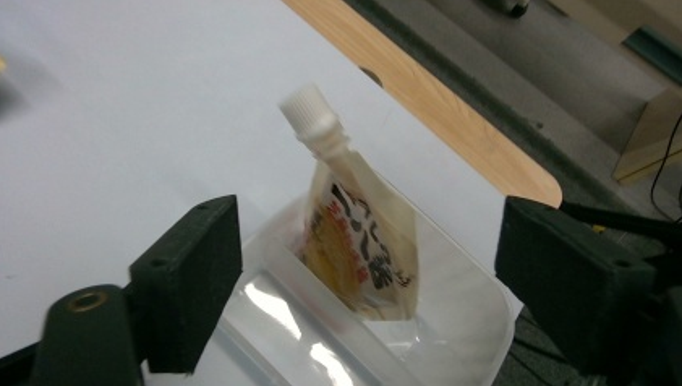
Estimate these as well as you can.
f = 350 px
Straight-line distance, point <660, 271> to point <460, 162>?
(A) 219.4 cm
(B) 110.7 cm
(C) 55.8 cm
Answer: (B)
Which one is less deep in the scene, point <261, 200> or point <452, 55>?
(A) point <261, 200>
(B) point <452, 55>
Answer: (A)
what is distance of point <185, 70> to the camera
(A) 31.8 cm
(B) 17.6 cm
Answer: (A)
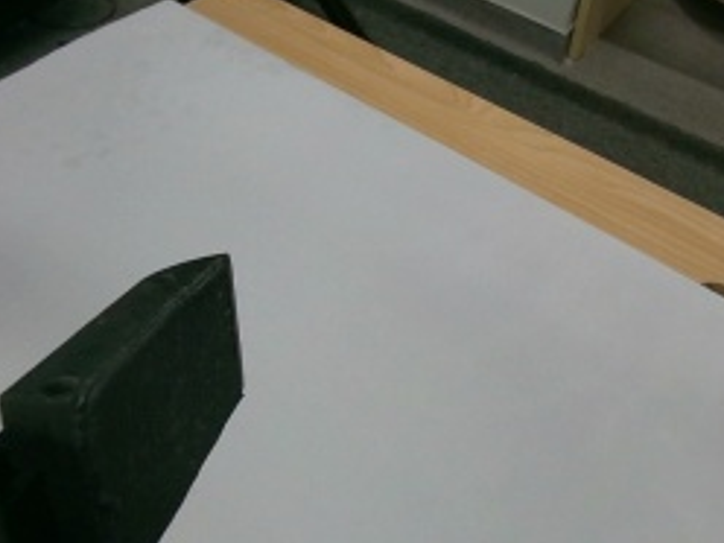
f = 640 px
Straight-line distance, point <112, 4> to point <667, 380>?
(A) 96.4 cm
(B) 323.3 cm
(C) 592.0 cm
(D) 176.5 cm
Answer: (D)
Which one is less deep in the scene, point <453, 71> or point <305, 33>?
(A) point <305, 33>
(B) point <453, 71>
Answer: (A)
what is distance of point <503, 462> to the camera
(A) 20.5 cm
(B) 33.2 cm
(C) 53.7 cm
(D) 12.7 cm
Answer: (B)
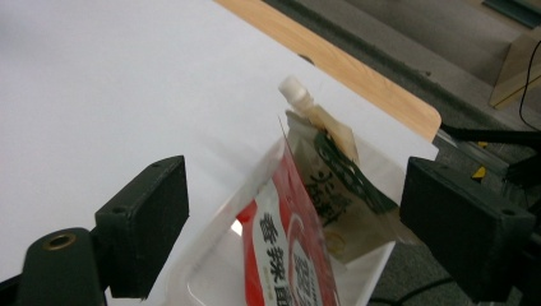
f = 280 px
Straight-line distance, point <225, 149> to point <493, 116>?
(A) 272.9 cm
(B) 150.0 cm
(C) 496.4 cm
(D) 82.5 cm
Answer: (B)
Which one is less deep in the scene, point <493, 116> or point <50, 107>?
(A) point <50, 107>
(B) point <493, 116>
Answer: (A)
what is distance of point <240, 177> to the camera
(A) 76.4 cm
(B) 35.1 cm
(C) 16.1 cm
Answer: (B)
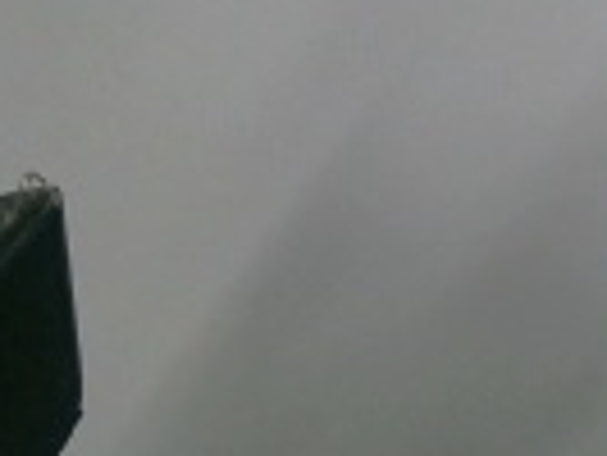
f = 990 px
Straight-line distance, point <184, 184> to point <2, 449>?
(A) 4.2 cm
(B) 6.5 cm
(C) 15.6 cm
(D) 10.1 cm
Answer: (B)
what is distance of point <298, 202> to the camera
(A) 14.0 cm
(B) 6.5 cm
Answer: (A)
